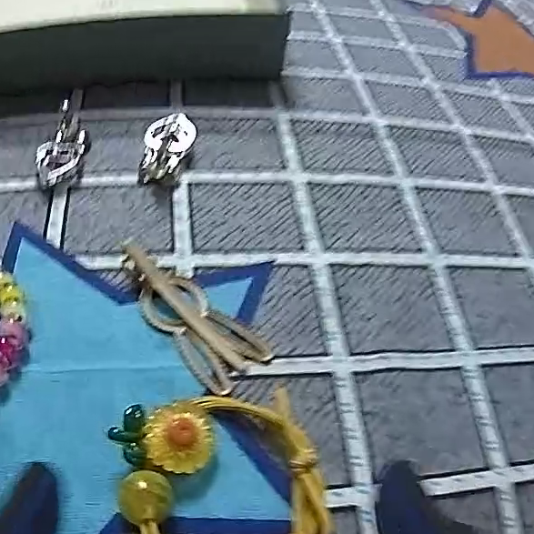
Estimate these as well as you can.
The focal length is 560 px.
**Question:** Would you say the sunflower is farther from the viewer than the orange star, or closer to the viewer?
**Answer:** closer

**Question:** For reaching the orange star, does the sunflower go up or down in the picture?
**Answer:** up

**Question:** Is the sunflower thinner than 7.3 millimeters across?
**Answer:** no

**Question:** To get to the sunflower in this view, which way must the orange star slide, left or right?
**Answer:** left

